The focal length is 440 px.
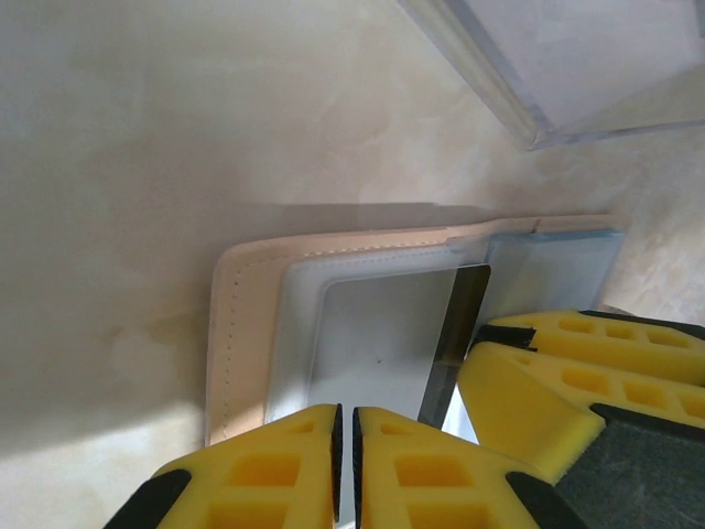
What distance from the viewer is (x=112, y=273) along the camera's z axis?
7.4 centimetres

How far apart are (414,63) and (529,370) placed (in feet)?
0.247

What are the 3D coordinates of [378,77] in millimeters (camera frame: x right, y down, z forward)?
(7, -38, 86)

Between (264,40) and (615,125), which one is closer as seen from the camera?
(264,40)

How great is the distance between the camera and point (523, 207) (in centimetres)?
13.1

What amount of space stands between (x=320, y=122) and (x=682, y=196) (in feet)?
0.623

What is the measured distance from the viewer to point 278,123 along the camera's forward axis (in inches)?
3.13

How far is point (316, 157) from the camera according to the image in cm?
8.6

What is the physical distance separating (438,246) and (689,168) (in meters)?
0.149

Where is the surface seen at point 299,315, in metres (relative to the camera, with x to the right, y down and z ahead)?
(-0.010, 0.010, 0.092)

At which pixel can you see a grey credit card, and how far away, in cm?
[375, 342], 10.9 cm

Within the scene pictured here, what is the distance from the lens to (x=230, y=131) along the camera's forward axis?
75 mm

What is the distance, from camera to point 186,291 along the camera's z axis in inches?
3.27

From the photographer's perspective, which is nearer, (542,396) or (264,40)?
(264,40)

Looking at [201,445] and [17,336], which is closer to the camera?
[17,336]

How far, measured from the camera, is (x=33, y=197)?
0.064 m

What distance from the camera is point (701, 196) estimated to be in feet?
0.670

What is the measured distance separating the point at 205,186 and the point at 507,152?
8.1 cm
